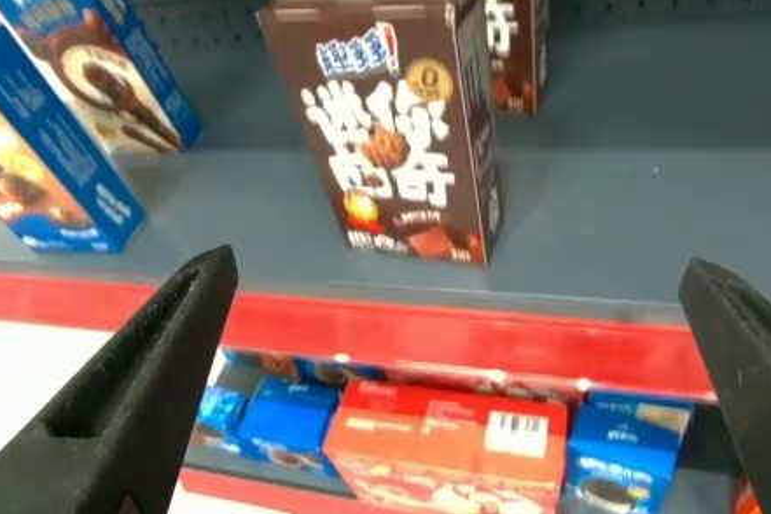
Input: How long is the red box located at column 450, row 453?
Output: 9.3 in.
